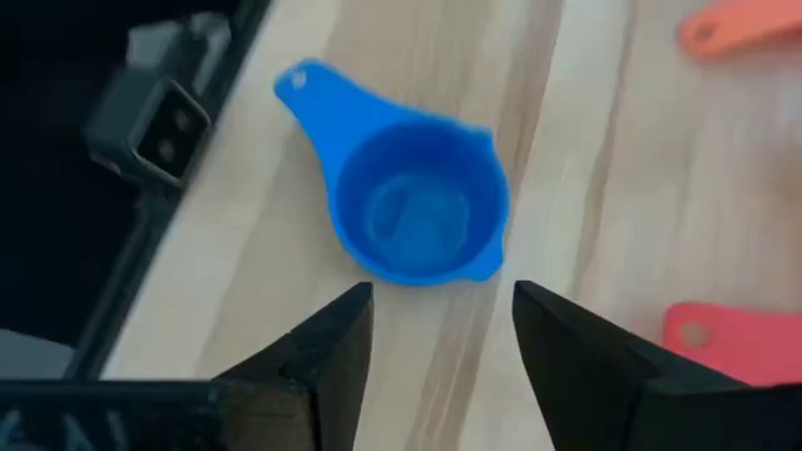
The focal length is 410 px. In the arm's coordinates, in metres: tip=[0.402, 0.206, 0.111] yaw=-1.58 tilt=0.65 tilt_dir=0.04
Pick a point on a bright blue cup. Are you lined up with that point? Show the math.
Bright blue cup: at (420, 214)
Spot straight below the gripper: (433, 325)
Offset right in the image ~ -0.006 m
Offset up in the image ~ 0.060 m
Image right, in the arm's axes = (cos(yaw), sin(yaw)) = (cos(-1.58), sin(-1.58)) = (-0.009, -1.000)
Image up, in the arm's axes = (-sin(yaw), cos(yaw)) = (1.000, -0.009)
Move = offset right * image right + offset up * image up = -0.006 * (-0.009, -1.000) + 0.060 * (1.000, -0.009) = (0.060, 0.005) m
Goal = tip + move = (0.402, 0.206) + (0.060, 0.005) = (0.462, 0.211) m
Length of the move = sqrt(0.060**2 + 0.005**2) = 0.060 m
Lined up (within 0.02 m)? 0.060 >= 0.02, so no
